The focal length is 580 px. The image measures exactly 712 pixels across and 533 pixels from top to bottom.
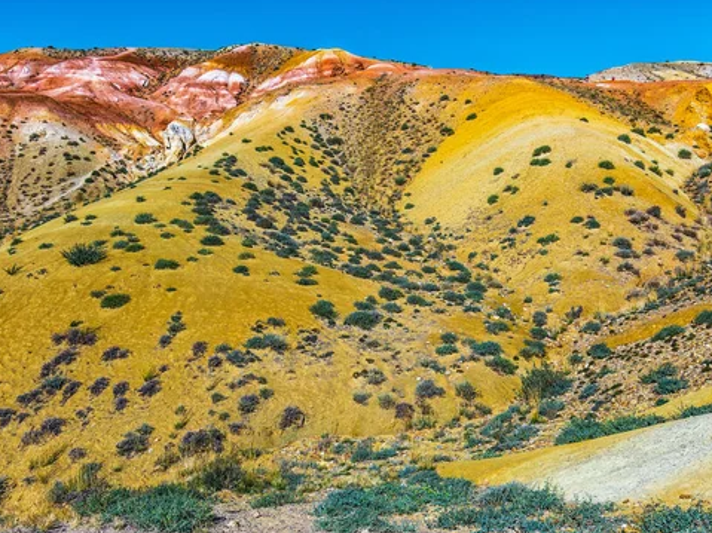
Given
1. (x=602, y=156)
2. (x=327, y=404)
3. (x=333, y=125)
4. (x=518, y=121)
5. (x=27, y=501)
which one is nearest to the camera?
(x=27, y=501)

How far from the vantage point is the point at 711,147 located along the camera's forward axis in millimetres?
56522

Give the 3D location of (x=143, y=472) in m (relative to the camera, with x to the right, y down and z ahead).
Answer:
(-6.88, 6.69, 18.80)

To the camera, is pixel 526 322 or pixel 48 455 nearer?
pixel 48 455

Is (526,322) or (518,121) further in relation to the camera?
(518,121)

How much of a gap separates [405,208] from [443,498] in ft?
137

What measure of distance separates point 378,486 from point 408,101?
65525mm

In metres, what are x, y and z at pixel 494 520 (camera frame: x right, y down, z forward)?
(2.69, 4.94, 11.19)

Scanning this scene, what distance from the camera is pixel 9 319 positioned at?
26428 millimetres

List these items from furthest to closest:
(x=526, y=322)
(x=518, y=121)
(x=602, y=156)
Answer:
(x=518, y=121) → (x=602, y=156) → (x=526, y=322)

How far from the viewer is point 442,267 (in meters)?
40.2

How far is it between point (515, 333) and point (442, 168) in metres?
29.7

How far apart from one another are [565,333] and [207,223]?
23710 mm

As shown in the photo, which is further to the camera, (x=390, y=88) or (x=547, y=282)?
(x=390, y=88)

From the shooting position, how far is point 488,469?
49.3 ft

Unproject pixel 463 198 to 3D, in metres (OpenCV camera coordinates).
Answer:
(9.09, -5.80, 49.38)

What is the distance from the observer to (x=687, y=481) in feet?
34.9

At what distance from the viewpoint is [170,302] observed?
2816 centimetres

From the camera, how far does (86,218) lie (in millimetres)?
38640

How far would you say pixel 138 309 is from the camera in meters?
27.5

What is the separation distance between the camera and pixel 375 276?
123 feet

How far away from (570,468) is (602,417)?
5.71m

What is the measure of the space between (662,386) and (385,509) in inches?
431
